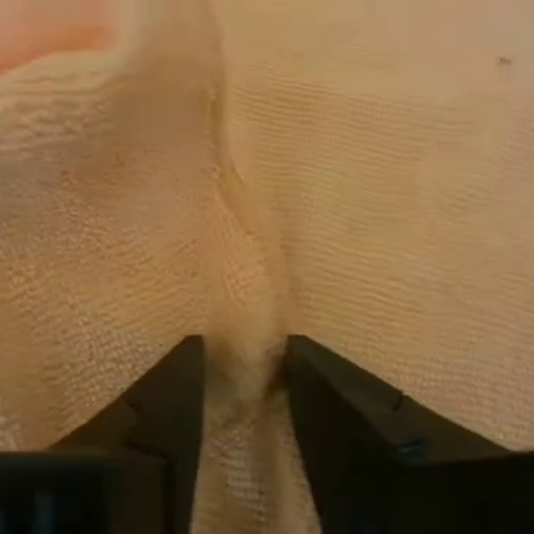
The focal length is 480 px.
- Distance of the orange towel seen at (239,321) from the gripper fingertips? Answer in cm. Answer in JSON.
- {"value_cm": 0.8}
